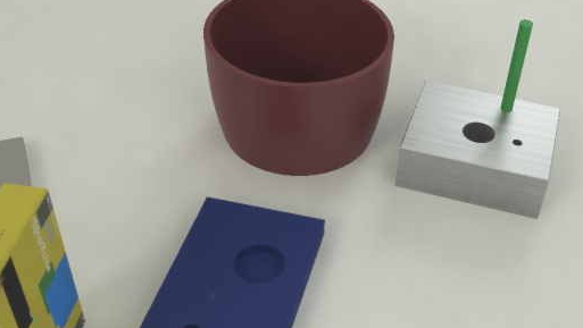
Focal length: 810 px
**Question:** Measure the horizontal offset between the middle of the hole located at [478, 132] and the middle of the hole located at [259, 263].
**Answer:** 125 mm.

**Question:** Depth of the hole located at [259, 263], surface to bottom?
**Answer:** 5 mm.

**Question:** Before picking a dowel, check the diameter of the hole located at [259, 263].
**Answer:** 22 mm.

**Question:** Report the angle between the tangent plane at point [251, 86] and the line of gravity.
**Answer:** 0 deg.

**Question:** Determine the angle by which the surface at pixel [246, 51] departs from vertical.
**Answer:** 6 deg.

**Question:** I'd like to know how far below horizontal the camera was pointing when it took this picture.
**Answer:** 42 deg.

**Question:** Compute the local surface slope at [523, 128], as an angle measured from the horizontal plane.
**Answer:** 0 deg.

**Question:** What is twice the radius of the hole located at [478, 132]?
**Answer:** 16 mm.

